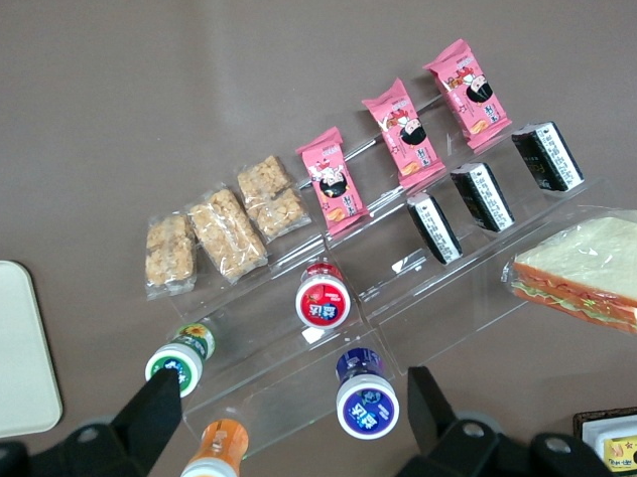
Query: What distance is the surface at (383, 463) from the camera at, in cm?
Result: 59.9 cm
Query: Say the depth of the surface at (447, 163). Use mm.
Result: 530 mm
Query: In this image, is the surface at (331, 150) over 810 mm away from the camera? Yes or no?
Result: No
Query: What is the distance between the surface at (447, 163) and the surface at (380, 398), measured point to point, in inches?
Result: 13.1 in
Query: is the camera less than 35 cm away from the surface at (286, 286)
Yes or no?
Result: No
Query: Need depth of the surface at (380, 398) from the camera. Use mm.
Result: 341 mm
